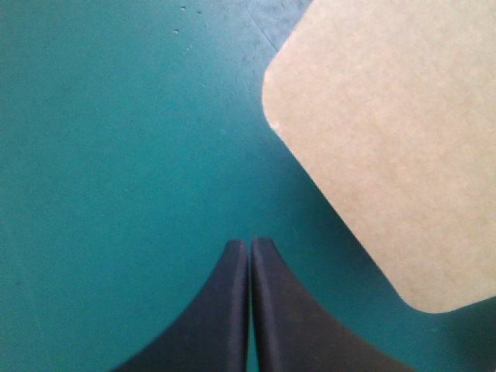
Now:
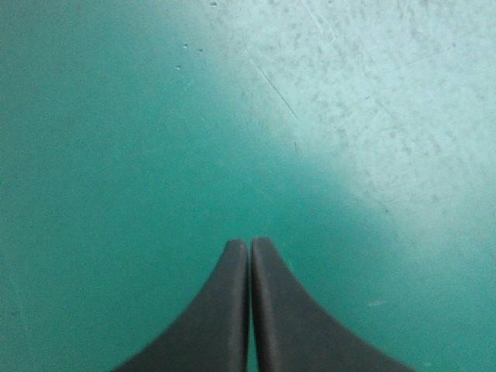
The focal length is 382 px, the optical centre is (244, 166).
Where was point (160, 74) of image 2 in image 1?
[159, 37]
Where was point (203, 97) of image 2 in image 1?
[203, 62]
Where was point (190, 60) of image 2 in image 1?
[189, 22]
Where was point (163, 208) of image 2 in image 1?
[164, 176]
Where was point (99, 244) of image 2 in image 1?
[101, 212]
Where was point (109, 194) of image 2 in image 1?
[110, 162]
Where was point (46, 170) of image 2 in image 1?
[45, 139]
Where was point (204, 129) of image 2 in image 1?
[205, 95]
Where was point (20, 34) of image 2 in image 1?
out of view
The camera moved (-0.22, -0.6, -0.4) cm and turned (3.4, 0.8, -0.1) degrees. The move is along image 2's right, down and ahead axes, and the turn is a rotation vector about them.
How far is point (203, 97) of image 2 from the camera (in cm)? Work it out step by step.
Same point in image 1: (203, 62)
Lens distortion: small
With the camera's turn undone = (203, 62) rotated by (-3.4, -0.8, 0.1) degrees = (198, 86)
Shift in y = 86 - 97 = -11 px
Pixels from centre = 86 - 166 = -80 px
Depth = (focal length × move down - pixels from centre × move ahead) / shift = (382 × (-0.6) - (-80) × (-0.4)) / (-11) = (-229.2 - 32) / (-11) = -261.2 / (-11) = 23.7 cm
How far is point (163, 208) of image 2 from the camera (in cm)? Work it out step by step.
Same point in image 1: (164, 176)
Lens distortion: small
With the camera's turn undone = (164, 176) rotated by (-3.4, -0.8, 0.1) degrees = (158, 199)
Shift in y = 199 - 208 = -9 px, too small to triangulate
Depth ≈ 24.2 cm
